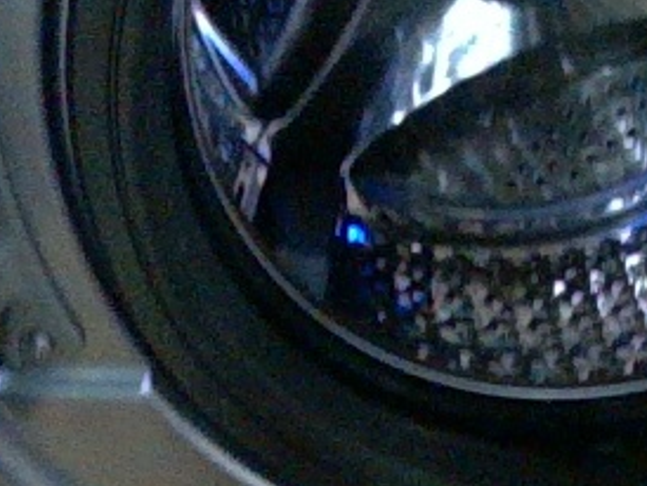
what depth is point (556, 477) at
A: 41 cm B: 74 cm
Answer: A: 41 cm
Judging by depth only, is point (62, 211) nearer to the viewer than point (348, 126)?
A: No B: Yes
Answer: B: Yes
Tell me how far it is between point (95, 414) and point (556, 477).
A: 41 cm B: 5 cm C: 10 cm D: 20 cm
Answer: D: 20 cm
